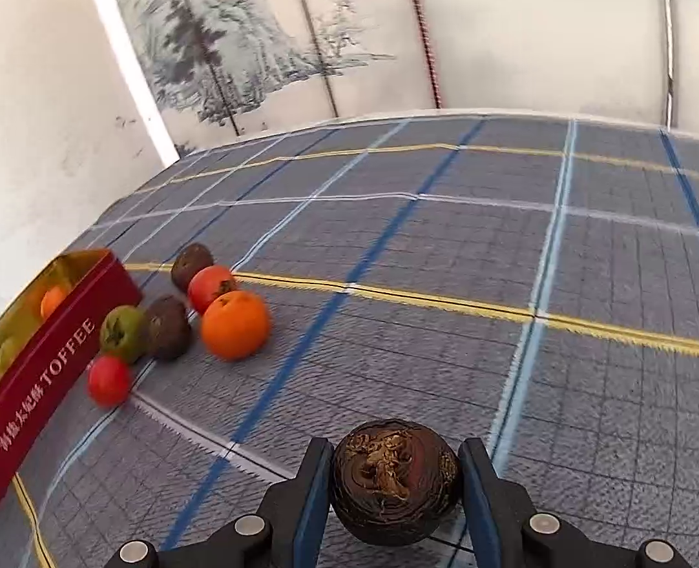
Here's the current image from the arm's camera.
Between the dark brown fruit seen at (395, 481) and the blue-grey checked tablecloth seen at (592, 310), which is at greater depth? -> I'd go with the blue-grey checked tablecloth.
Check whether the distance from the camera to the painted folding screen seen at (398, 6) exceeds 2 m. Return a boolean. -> false
